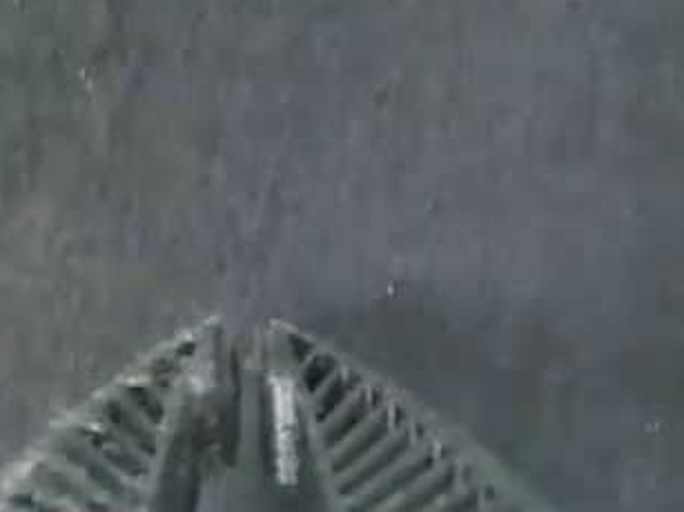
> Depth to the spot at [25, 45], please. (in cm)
14.8 centimetres
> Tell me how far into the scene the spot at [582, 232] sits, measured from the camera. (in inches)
6.4 inches
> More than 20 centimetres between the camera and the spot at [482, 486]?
No
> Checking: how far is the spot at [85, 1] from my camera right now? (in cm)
15.1 centimetres
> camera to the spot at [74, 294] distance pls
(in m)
0.146 metres
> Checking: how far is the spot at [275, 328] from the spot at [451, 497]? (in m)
0.039 metres
